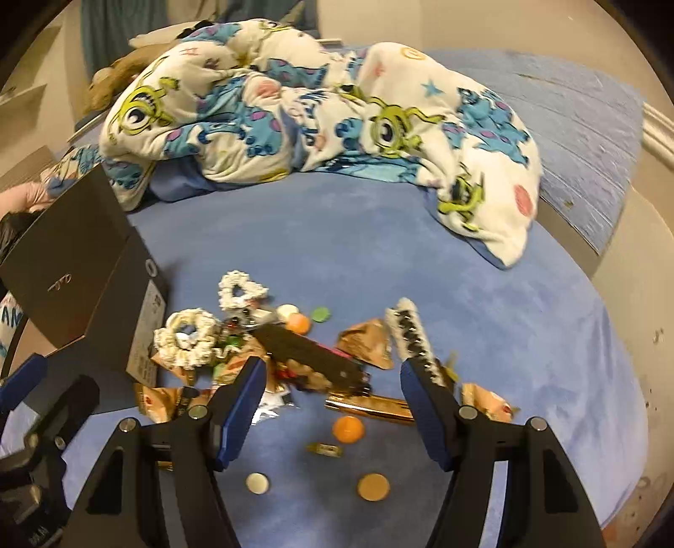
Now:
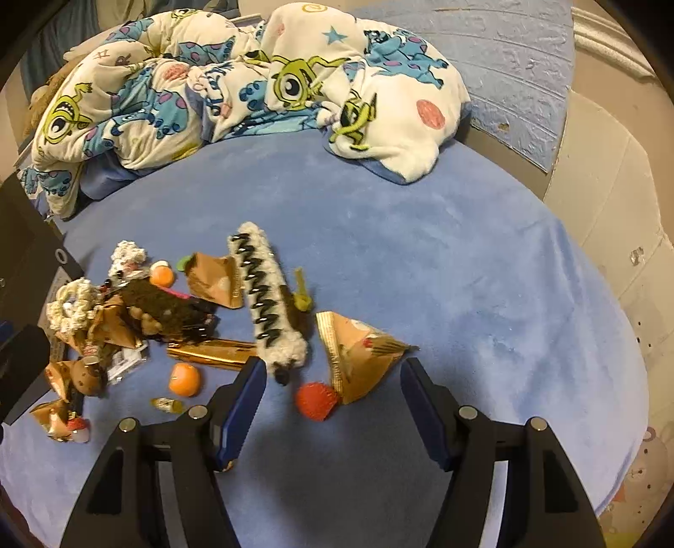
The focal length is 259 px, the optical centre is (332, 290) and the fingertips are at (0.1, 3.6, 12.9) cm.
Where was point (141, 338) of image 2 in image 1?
[282, 384]
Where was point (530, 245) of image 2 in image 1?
[584, 332]
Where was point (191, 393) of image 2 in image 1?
[356, 440]
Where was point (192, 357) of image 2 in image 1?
[355, 410]
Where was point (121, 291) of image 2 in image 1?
[253, 333]
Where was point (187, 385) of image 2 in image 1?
[354, 434]
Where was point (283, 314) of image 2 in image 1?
[441, 383]
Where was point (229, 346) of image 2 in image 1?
[392, 403]
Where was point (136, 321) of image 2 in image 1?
[301, 376]
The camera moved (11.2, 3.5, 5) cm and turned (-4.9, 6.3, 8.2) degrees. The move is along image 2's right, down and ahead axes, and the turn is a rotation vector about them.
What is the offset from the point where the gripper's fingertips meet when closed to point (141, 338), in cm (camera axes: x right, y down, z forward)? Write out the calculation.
In image 1: (282, 384)
Lens distortion: too large to triangulate
Estimated depth ≈ 18.6 cm
Right of the camera ≈ -17.4 cm
Down from the camera ≈ 4.4 cm
From the fingertips = (right, down, depth) − fingertips = (-17.4, 4.4, 18.6) − (0.1, 3.6, 12.9) = (-17.5, 0.8, 5.7) cm
Is that point where the fingertips would close? no
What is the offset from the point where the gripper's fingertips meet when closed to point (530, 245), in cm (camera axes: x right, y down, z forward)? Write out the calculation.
In image 1: (584, 332)
Lens distortion: too large to triangulate
Estimated depth ≈ 19.4 cm
Right of the camera ≈ 19.1 cm
Down from the camera ≈ -4.4 cm
From the fingertips = (right, down, depth) − fingertips = (19.1, -4.4, 19.4) − (0.1, 3.6, 12.9) = (19.0, -8.0, 6.5) cm
Is that point where the fingertips would close? no
